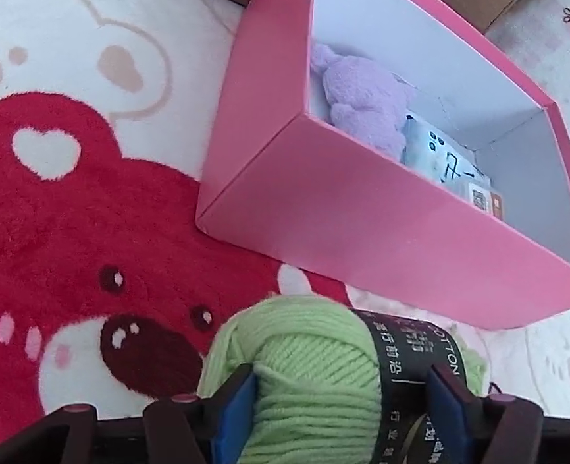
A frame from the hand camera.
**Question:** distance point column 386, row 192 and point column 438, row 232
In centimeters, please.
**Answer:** Approximately 4.8 cm.

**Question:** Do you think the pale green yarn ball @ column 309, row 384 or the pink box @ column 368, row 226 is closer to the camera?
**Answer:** The pale green yarn ball.

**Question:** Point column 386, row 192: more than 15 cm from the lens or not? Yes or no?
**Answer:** Yes.

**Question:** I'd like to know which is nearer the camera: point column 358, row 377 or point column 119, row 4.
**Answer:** Point column 358, row 377.

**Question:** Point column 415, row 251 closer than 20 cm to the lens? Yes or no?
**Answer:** No.

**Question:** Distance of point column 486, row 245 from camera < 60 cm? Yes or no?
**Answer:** Yes.

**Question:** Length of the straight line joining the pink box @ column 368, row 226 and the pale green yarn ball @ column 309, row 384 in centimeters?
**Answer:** Approximately 13.2 cm.

